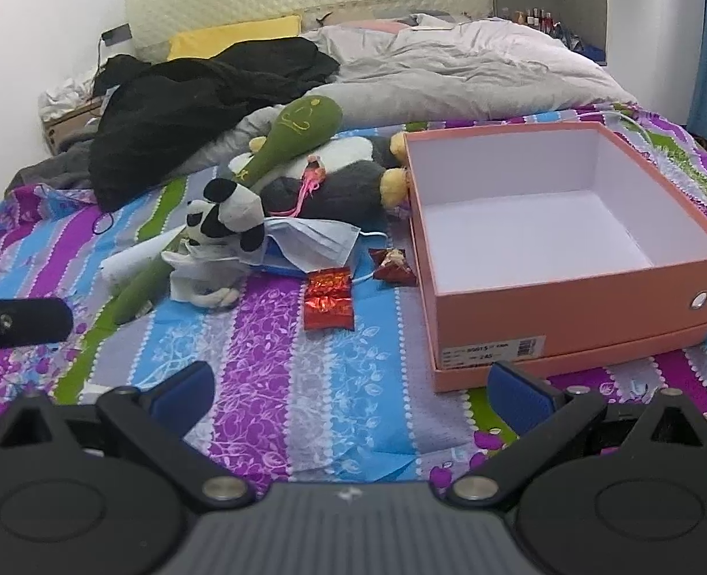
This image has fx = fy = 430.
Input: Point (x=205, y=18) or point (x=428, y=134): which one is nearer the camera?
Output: Point (x=428, y=134) is closer.
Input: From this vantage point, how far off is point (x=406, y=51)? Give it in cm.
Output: Around 110.1 cm.
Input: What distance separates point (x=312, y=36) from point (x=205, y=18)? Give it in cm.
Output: Roughly 96.9 cm.
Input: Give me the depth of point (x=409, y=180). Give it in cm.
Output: Estimated at 49.9 cm.
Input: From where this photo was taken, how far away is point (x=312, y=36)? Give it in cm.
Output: The depth is 111.5 cm.
